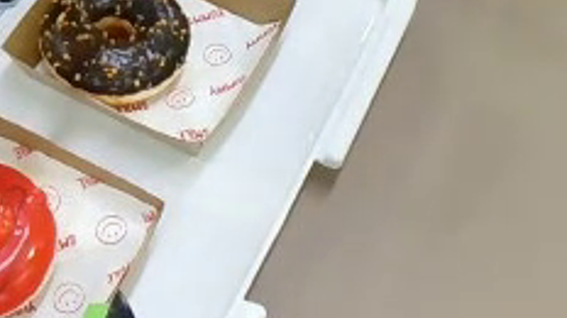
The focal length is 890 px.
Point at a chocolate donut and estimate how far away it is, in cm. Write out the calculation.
Position in the image: (116, 33)
Endpoints: (51, 2), (180, 67)
Span in the image = sqrt((180 - 51)**2 + (67 - 2)**2) = 144 px
Physical span ~ 9.0 cm
Distance from the camera = focal length * physical span / span in the image = 890 * 9.0 / 144 = 55.6 cm
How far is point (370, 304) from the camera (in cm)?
48.5
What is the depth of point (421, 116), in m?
0.569
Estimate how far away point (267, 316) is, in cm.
47.3
